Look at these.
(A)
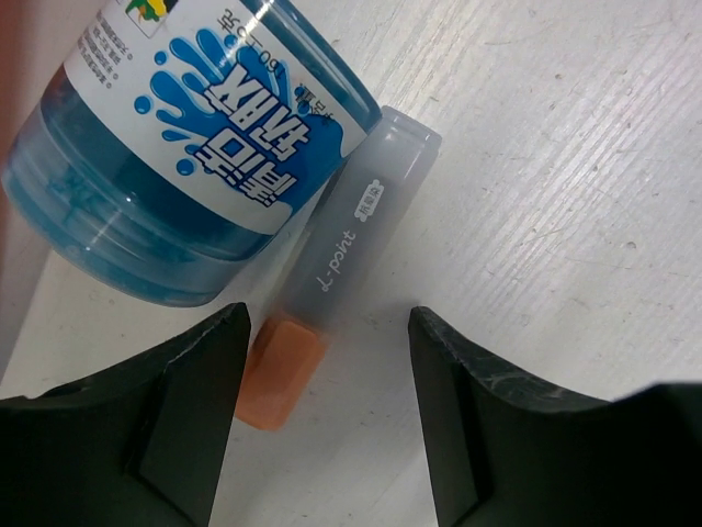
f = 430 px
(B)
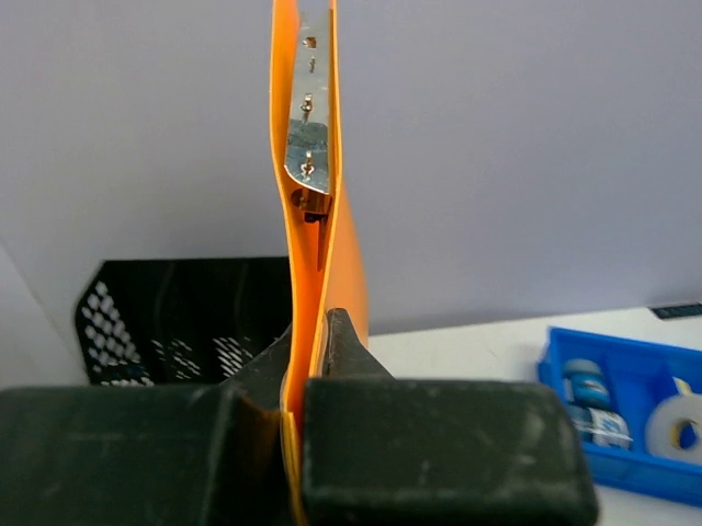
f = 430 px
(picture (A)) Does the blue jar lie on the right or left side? left
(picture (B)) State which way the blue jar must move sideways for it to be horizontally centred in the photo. left
